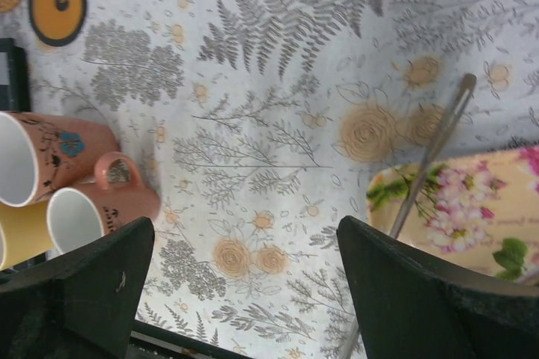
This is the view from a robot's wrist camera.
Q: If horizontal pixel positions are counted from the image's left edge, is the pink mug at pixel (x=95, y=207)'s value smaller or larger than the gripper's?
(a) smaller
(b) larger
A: (a) smaller
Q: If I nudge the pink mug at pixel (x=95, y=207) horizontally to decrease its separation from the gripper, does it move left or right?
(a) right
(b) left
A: (a) right
